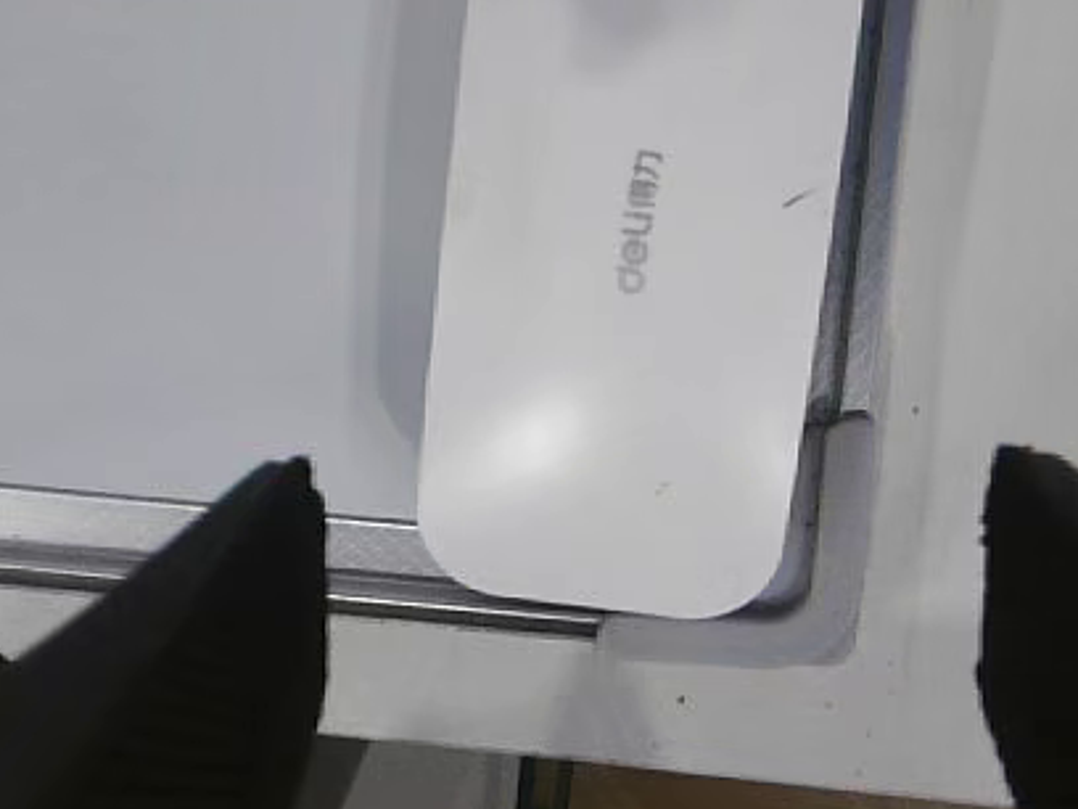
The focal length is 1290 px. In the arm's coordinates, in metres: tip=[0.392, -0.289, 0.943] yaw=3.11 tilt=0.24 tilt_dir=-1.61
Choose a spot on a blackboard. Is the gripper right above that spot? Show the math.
Blackboard: pixel (104, 22)
Going straight down, the gripper lands at: (637, 323)
Error right in the picture ≈ -0.096 m
Error up in the picture ≈ 0.047 m
Picture right, in the arm's axes = (cos(yaw), sin(yaw)) = (cos(3.11), sin(3.11)) = (-1.000, 0.032)
Picture up, in the arm's axes = (-sin(yaw), cos(yaw)) = (-0.032, -1.000)
Move = error right × picture right + error up × picture up = -0.096 × (-1.000, 0.032) + 0.047 × (-0.032, -1.000) = (0.094, -0.050) m
New position = tip + move = (0.392, -0.289) + (0.094, -0.050) = (0.486, -0.339) m
Distance to move = √(0.094² + (-0.050)²) = 0.106 m
Lined up (within 0.02 m)? 0.106 ≥ 0.02, so no
